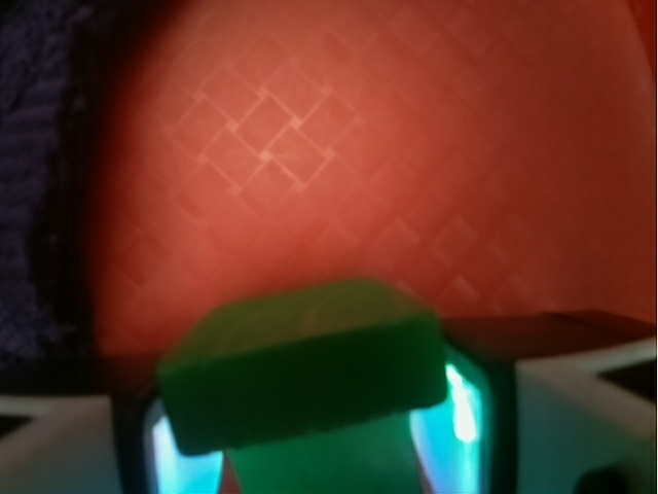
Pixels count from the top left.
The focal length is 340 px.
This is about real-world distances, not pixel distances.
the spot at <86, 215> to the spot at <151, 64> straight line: 3.0 centimetres.
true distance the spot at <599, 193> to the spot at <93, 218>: 10.3 centimetres.
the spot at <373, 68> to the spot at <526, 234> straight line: 4.5 centimetres.
